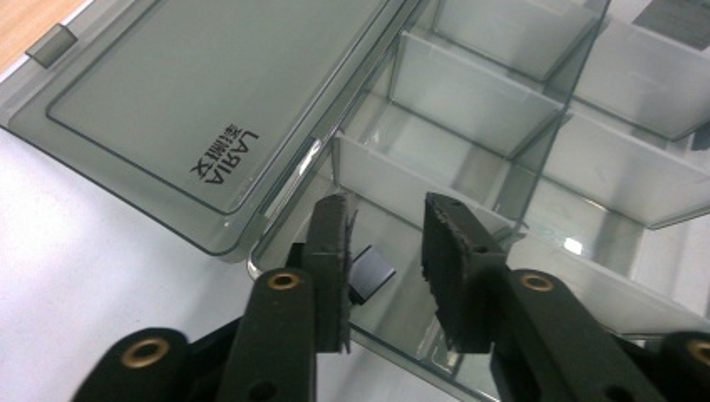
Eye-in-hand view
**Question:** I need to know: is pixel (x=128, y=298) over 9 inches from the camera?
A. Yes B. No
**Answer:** B

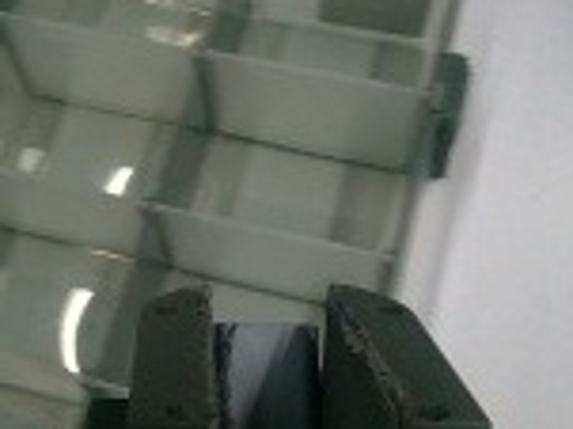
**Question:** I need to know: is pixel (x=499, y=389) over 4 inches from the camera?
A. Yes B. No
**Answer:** A

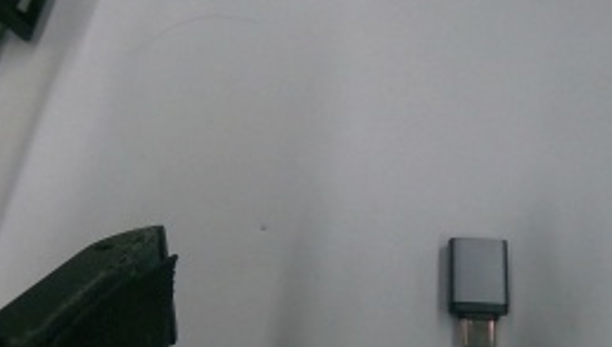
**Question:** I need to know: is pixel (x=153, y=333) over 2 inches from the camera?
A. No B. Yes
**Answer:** B

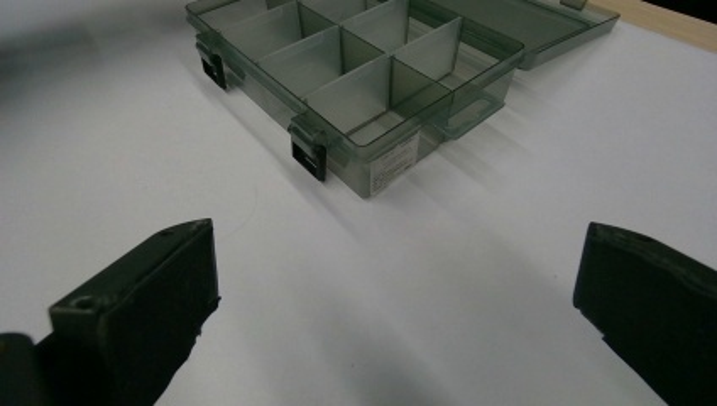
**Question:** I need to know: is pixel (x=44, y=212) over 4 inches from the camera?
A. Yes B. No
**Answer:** A

